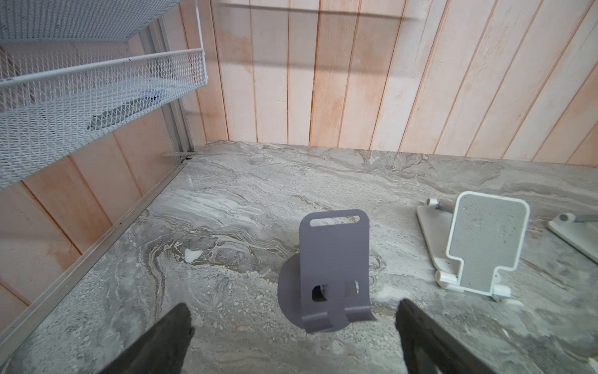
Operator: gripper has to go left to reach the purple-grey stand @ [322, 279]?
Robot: No.
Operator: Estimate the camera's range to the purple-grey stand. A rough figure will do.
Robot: Its depth is about 0.17 m.
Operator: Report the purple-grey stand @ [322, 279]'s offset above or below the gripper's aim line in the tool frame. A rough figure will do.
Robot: Go 0.05 m down.
